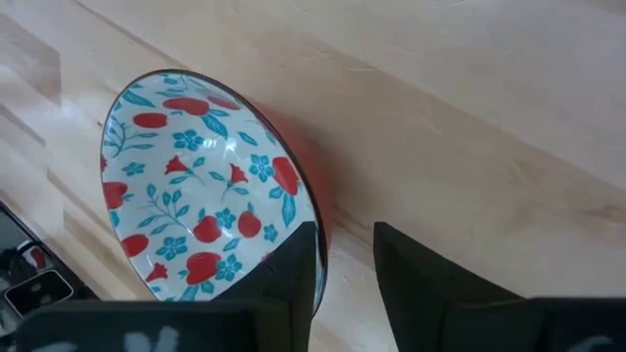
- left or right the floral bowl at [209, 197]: left
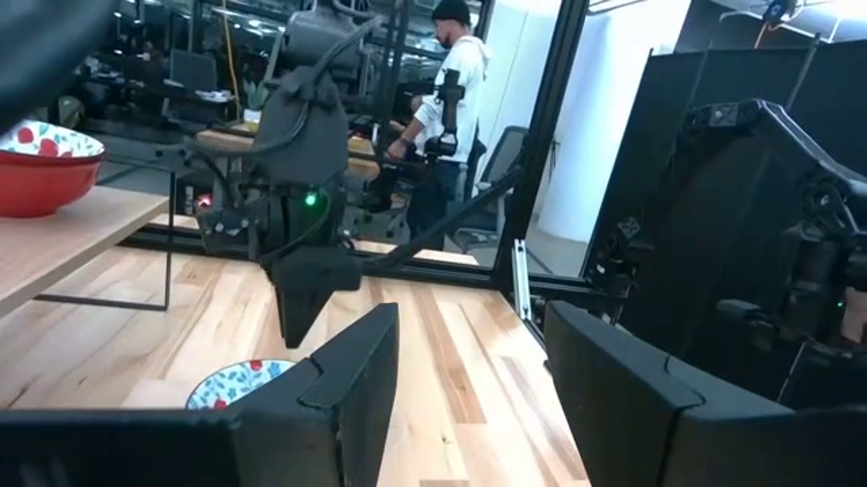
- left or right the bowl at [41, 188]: left
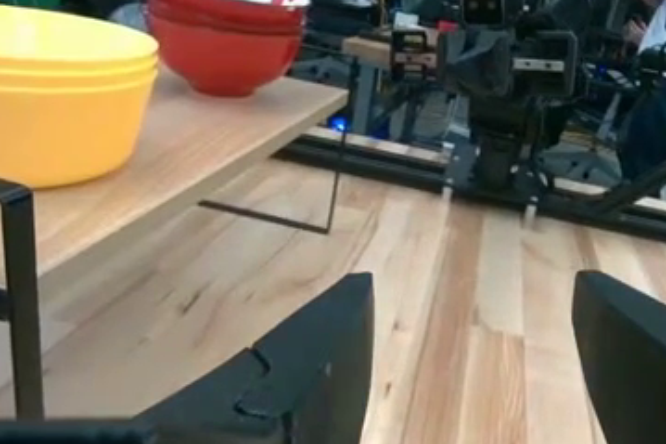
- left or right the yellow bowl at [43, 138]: left
